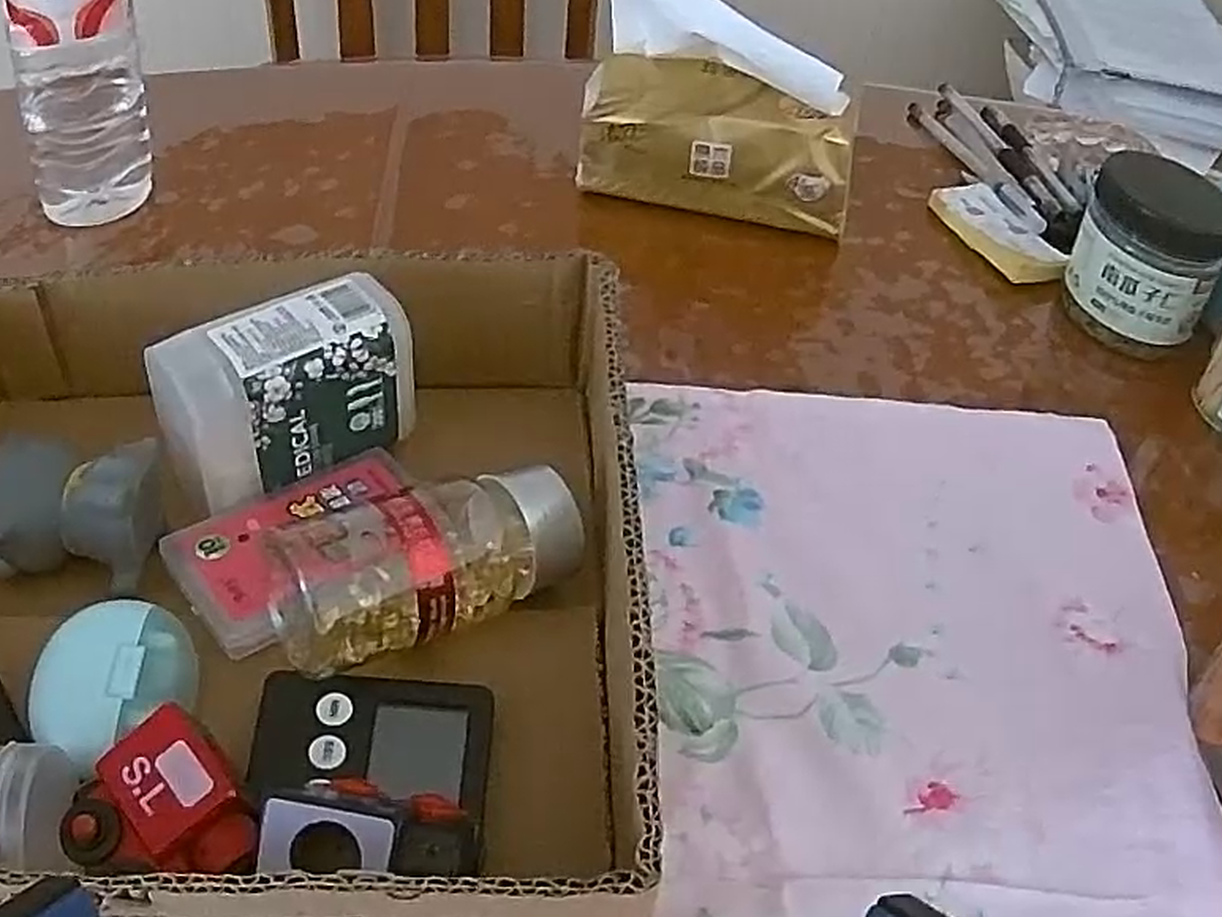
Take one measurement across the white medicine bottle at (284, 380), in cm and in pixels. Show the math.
Physical size ≈ 6.1 cm
Endpoints: (256, 304), (319, 473)
Size in pixels = √((319 - 256)² + (473 - 304)²) = 180 px
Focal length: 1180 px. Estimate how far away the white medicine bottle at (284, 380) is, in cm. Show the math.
Depth = focal length × physical size / size in pixels = 1180 × 6.1 / 180 = 40.0 cm
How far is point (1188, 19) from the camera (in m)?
0.983
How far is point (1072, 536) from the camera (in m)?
0.412
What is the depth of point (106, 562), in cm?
36.3
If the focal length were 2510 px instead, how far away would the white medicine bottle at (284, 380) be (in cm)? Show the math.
Depth = focal length × physical size / size in pixels = 2510 × 6.1 / 180 = 85.1 cm
